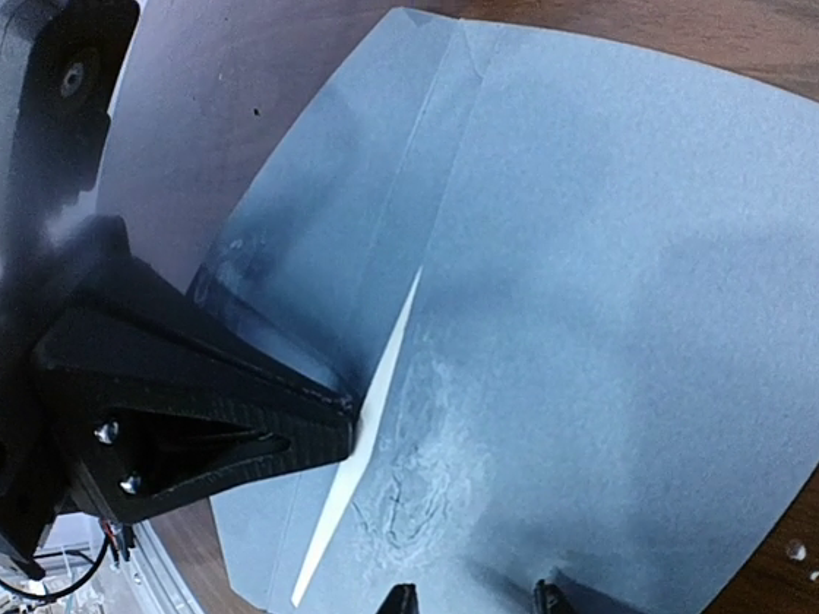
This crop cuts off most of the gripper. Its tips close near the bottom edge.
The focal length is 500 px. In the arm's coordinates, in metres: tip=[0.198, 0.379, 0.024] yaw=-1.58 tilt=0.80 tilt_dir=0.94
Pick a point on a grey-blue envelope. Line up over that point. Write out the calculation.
Grey-blue envelope: pixel (664, 290)
Where the gripper would land: (502, 593)
Error right in the picture ≈ 0.034 m
Error up in the picture ≈ 0.062 m
Picture right, in the arm's axes = (cos(yaw), sin(yaw)) = (cos(-1.58), sin(-1.58)) = (-0.009, -1.000)
Picture up, in the arm's axes = (-sin(yaw), cos(yaw)) = (1.000, -0.009)
Move = error right × picture right + error up × picture up = 0.034 × (-0.009, -1.000) + 0.062 × (1.000, -0.009) = (0.062, -0.035) m
Goal = tip + move = (0.198, 0.379) + (0.062, -0.035) = (0.260, 0.344) m
Distance to move = √(0.062² + (-0.035)²) = 0.071 m
Lined up before moving (within 0.02 m)? 0.071 ≥ 0.02, so no
